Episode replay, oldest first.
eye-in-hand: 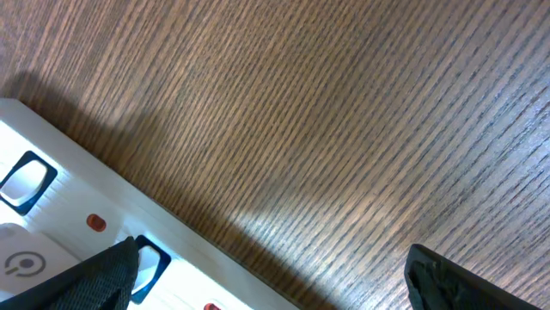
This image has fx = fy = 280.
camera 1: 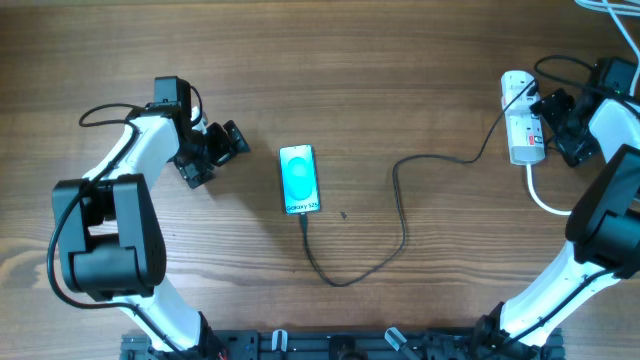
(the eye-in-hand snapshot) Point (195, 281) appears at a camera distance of 100 mm.
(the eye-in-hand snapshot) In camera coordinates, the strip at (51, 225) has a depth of 101 mm.
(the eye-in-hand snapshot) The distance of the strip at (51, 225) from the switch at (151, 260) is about 39 mm.
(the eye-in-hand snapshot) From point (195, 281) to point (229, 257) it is 18 mm.
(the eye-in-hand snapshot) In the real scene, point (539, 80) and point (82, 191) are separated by 160 mm, point to point.
